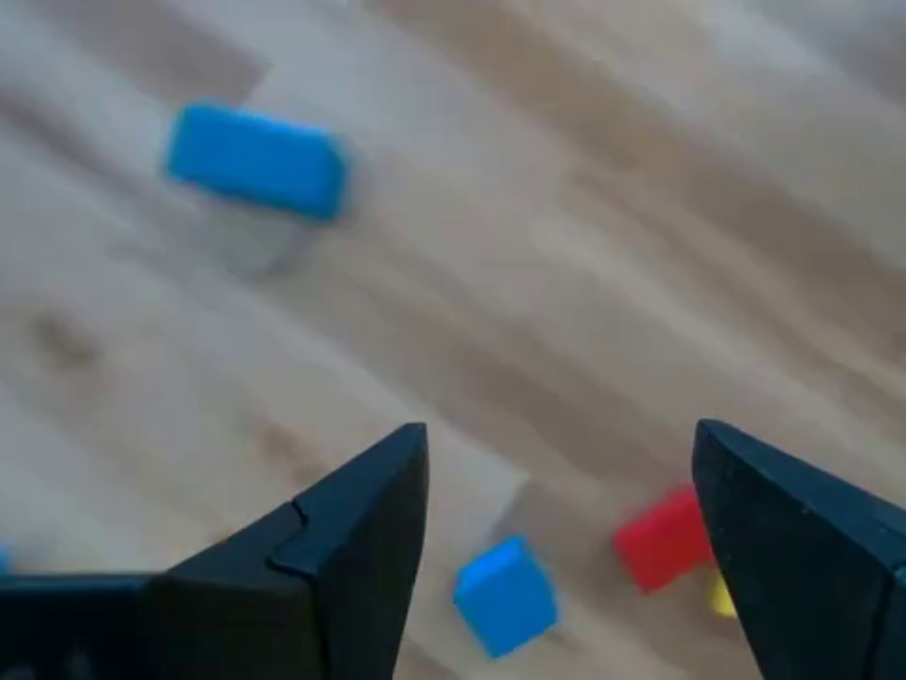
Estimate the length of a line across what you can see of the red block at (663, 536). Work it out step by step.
True span ≈ 2.9 cm
Edges: (649, 507), (681, 573)
Span in pixels = √((681 - 649)² + (573 - 507)²) = 73 px
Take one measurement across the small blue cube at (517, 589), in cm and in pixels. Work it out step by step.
True span ≈ 3.6 cm
Edges: (467, 623), (545, 571)
Span in pixels = √((545 - 467)² + (623 - 571)²) = 94 px
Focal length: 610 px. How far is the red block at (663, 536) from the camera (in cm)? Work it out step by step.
Depth = focal length · true span / span in pixels = 610 · 2.9 / 73 = 24.2 cm
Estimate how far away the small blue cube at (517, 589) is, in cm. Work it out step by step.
Depth = focal length · true span / span in pixels = 610 · 3.6 / 94 = 23.4 cm
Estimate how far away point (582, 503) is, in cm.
26.7
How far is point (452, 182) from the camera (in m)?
0.271
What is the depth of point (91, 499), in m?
0.266
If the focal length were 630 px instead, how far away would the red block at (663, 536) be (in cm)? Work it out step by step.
Depth = focal length · true span / span in pixels = 630 · 2.9 / 73 = 25.0 cm
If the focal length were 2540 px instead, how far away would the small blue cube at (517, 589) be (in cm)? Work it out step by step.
Depth = focal length · true span / span in pixels = 2540 · 3.6 / 94 = 97.3 cm
